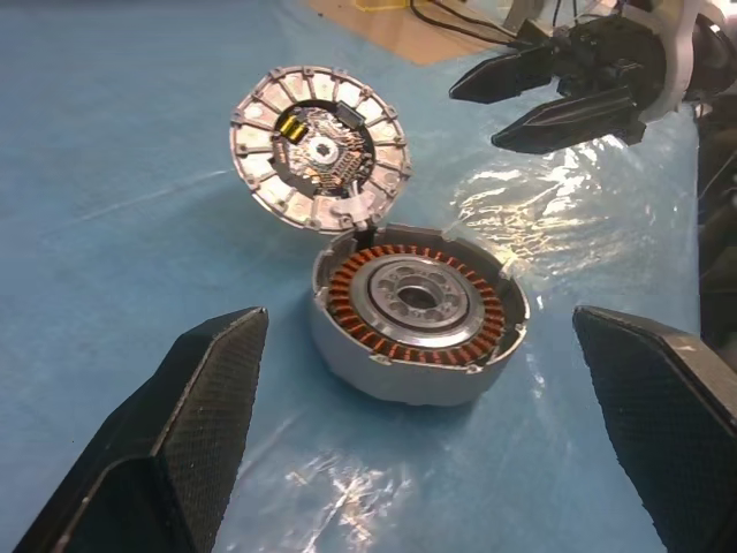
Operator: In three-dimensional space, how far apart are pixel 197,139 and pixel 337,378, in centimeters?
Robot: My estimate is 20.2 centimeters.
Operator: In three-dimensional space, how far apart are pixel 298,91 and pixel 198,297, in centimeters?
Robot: My estimate is 11.5 centimeters.
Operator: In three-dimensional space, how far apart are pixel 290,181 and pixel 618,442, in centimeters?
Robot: My estimate is 18.0 centimeters.
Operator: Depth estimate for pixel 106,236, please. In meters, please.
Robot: 0.226 meters or so.
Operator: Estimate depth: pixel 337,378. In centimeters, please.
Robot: 20.6 centimeters.
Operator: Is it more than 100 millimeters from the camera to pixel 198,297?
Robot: yes
